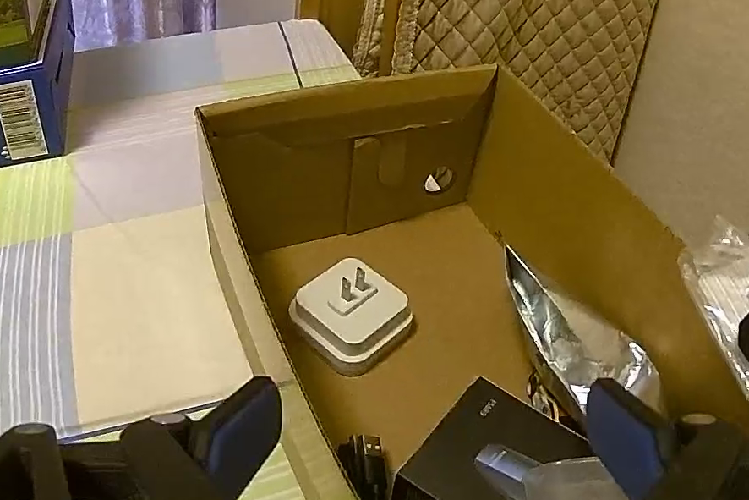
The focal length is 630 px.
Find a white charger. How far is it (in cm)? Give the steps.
Location: (352, 315)
Edge pixels: (318, 275), (387, 351)
Span in the image = √((387 − 318)² + (351 − 275)²) = 103 px
Real span ≈ 6.4 cm
Distance from the camera = focal length × real span ÷ span in the image = 630 × 6.4 ÷ 103 = 39.1 cm
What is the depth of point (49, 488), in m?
0.07
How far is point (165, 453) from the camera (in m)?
0.09
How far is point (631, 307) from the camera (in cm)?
36.6
